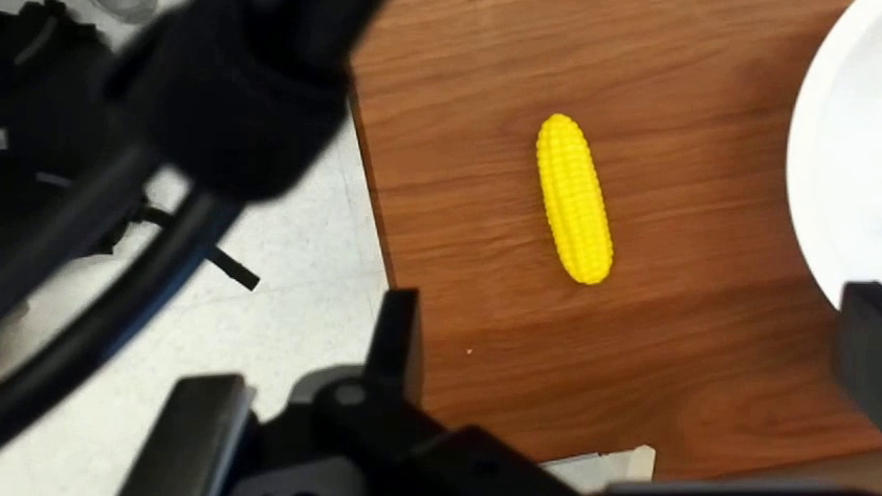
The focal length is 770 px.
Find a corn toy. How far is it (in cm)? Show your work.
Pixel: (576, 199)
Edge pixels: (552, 115), (593, 284)
Span in the image = √((593 - 552)² + (284 - 115)²) = 174 px
Real span ≈ 9.3 cm
Depth = focal length × real span / span in the image = 770 × 9.3 / 174 = 41.2 cm
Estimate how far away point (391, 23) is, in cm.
42.0
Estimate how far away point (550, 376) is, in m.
0.444
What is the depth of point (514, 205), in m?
0.431
